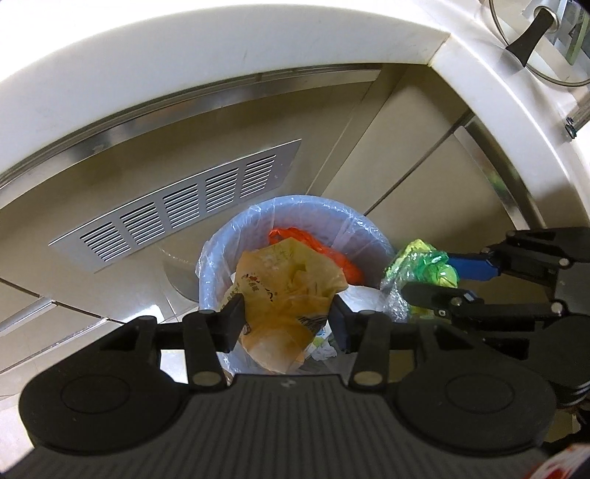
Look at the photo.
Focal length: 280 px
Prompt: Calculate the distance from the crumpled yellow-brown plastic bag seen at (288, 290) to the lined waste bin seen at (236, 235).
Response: roughly 17.1 cm

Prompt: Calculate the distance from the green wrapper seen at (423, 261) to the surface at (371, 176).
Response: roughly 17.8 cm

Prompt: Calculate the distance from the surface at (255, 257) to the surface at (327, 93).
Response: roughly 13.7 cm

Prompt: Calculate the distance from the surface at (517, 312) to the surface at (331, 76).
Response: roughly 18.9 cm

